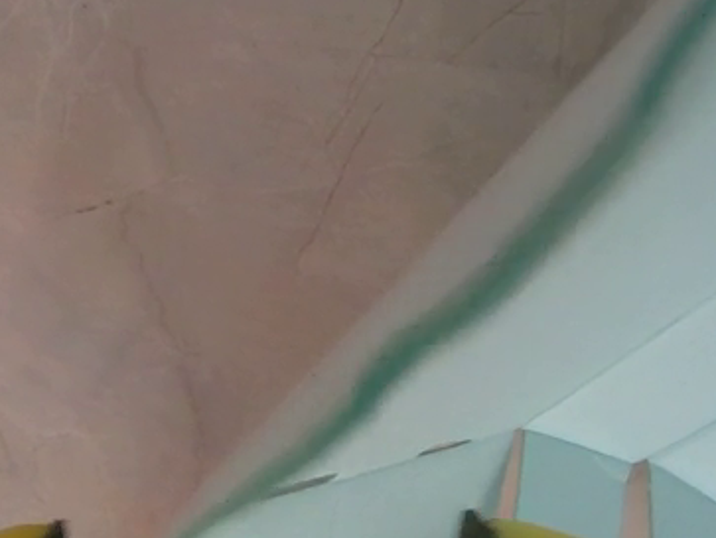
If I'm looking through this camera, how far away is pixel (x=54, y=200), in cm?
around 24.8 centimetres
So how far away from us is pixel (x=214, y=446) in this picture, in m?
around 0.324 metres
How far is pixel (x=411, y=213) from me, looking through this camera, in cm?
around 20.7 centimetres
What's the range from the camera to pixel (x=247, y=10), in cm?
around 18.0 centimetres
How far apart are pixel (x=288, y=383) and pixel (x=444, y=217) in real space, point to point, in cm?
around 10.0 centimetres
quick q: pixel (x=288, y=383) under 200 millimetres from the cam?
no
